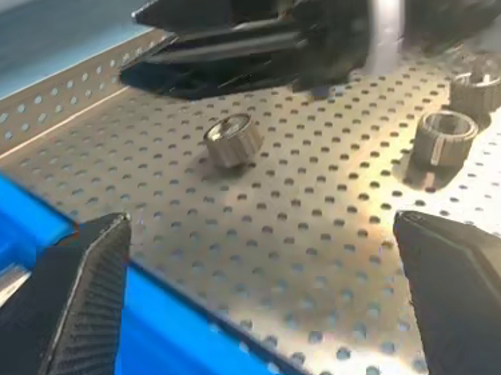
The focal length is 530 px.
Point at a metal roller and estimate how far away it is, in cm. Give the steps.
Position in the image: (234, 140)
Endpoints: (210, 154), (257, 131)
Apparent span = sqrt((257 - 210)**2 + (154 - 131)**2) = 52 px
Actual span ~ 3.4 cm
Distance = focal length * actual span / apparent span = 530 * 3.4 / 52 = 34.7 cm
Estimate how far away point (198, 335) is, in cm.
18.4
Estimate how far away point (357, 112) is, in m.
0.40
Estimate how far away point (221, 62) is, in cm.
23.4
